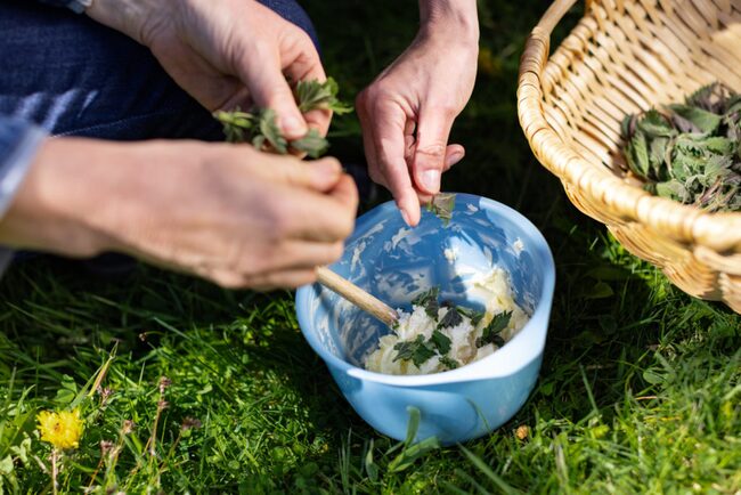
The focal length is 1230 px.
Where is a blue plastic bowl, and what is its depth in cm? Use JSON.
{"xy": [401, 281], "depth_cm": 98.9}
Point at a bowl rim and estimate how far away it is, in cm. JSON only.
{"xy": [478, 366], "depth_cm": 80.9}
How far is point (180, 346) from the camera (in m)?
1.012
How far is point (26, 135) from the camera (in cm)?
71.3
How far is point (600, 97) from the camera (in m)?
1.049
